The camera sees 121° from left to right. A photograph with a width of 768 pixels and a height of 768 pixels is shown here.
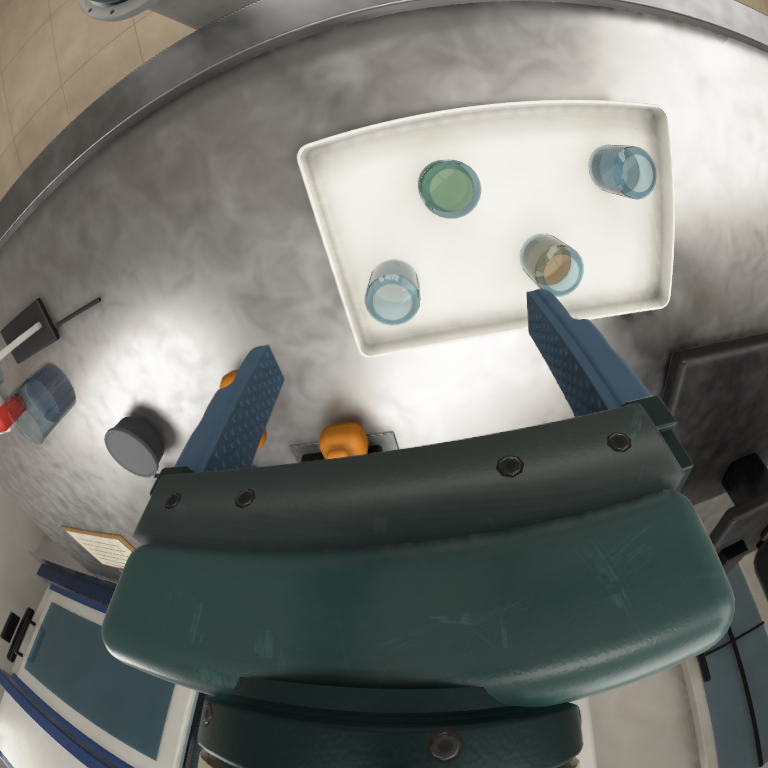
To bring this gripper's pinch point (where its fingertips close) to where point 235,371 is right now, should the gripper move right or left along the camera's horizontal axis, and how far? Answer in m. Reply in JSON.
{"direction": "left", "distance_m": 0.215}

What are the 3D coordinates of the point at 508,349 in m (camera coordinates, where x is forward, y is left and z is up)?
(0.467, -0.167, 0.046)

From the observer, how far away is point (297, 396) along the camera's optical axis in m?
0.531

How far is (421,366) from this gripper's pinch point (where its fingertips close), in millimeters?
342

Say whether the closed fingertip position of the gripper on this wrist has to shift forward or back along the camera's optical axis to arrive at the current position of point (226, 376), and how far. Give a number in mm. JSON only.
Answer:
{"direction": "forward", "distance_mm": 332}

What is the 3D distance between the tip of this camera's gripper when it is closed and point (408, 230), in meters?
0.277

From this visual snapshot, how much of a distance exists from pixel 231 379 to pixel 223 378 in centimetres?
1.9

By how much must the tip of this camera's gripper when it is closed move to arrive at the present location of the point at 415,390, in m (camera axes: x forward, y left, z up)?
(0.363, -0.039, -0.029)

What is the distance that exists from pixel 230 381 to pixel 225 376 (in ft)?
0.054

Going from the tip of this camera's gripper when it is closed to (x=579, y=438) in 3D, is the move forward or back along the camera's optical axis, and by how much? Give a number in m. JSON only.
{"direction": "back", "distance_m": 0.093}

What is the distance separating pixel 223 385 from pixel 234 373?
2.3 cm

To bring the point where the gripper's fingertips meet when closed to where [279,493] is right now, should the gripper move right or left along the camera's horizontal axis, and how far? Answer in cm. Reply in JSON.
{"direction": "left", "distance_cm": 2.6}

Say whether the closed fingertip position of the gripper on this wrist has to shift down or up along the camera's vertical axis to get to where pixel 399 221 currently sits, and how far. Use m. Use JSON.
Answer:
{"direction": "up", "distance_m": 0.160}

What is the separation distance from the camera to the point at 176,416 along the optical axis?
1.883ft

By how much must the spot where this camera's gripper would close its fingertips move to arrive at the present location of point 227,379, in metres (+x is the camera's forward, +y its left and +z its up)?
(0.327, 0.224, -0.014)

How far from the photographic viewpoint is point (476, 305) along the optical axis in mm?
430

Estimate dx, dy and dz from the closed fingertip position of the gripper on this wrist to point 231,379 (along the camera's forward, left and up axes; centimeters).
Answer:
(32.5, 21.7, -1.4)

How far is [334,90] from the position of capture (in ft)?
0.972

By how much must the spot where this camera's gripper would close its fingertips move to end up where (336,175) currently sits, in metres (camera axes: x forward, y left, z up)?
(0.198, 0.057, 0.206)

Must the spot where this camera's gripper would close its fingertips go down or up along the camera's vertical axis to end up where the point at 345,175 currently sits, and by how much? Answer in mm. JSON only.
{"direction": "up", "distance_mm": 205}
